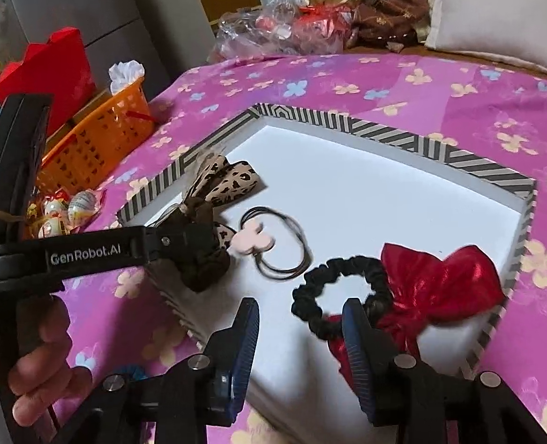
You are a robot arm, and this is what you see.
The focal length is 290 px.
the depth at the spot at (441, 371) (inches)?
5.0 in from the camera.
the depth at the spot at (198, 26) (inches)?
47.9 in from the camera.
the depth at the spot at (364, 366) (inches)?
3.1 in from the camera.
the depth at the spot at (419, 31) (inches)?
22.7 in from the camera.
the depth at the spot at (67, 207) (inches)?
15.5 in from the camera.
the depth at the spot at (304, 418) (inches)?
5.4 in from the camera.
